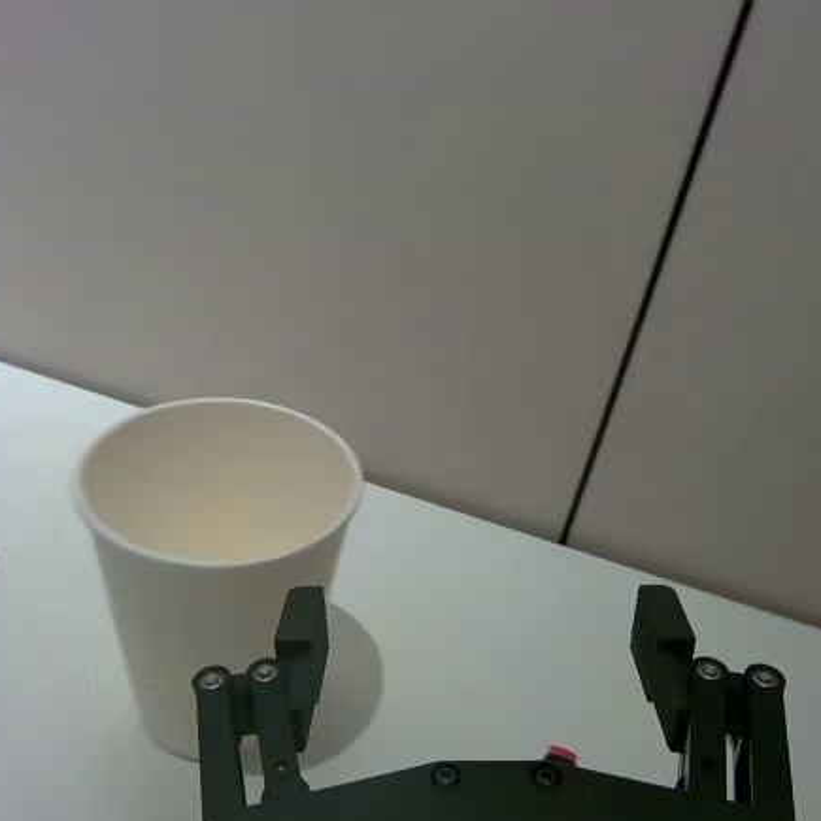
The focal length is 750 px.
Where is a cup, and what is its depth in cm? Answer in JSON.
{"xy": [217, 504], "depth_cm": 27.7}
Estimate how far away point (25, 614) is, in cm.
31.1
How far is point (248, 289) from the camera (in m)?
0.391
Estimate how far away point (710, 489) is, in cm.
37.0
